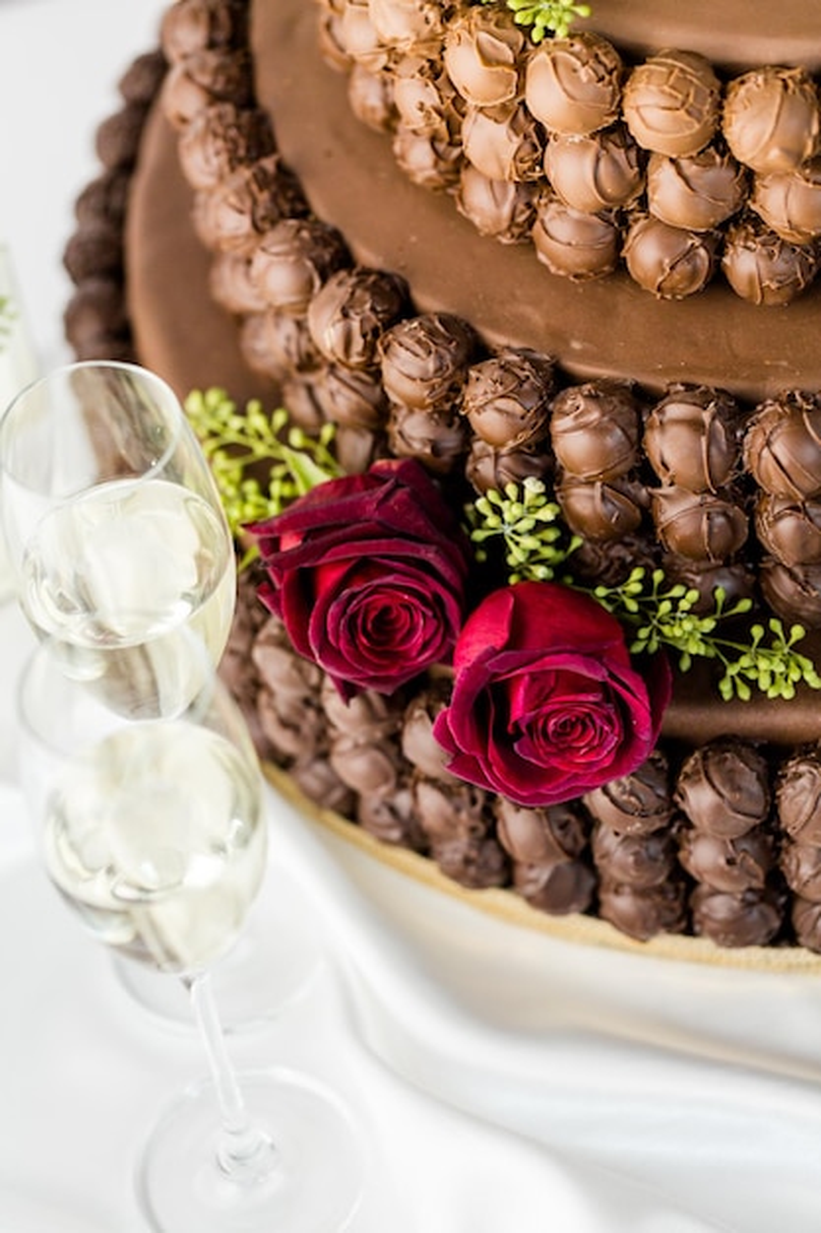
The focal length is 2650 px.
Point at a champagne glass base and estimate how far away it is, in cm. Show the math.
Position in the image: (243, 968)
Opposite edges: (144, 1009), (317, 936)
Size in the image = sqrt((317 - 144)**2 + (1009 - 936)**2) = 188 px
Actual size ~ 5.6 cm
Depth = focal length * actual size / size in the image = 2650 * 5.6 / 188 = 78.9 cm
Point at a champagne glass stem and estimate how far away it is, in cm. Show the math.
Position in the image: (233, 1109)
Opposite edges: (195, 975), (254, 1180)
Size in the image = sqrt((254 - 195)**2 + (1180 - 975)**2) = 213 px
Actual size ~ 6.0 cm
Depth = focal length * actual size / size in the image = 2650 * 6.0 / 213 = 74.6 cm
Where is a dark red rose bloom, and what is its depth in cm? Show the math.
Position in the image: (548, 698)
Opposite edges: (455, 676), (660, 723)
Size in the image = sqrt((660 - 455)**2 + (723 - 676)**2) = 210 px
Actual size ~ 5.4 cm
Depth = focal length * actual size / size in the image = 2650 * 5.4 / 210 = 68.1 cm
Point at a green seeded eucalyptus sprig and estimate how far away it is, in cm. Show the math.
Position in the image: (258, 455)
Opposite edges: (186, 402), (304, 493)
Size in the image = sqrt((304 - 186)**2 + (493 - 402)**2) = 149 px
Actual size ~ 4.3 cm
Depth = focal length * actual size / size in the image = 2650 * 4.3 / 149 = 76.5 cm
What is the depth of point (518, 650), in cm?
68.2
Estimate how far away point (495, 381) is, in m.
0.693
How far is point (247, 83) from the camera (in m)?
0.794
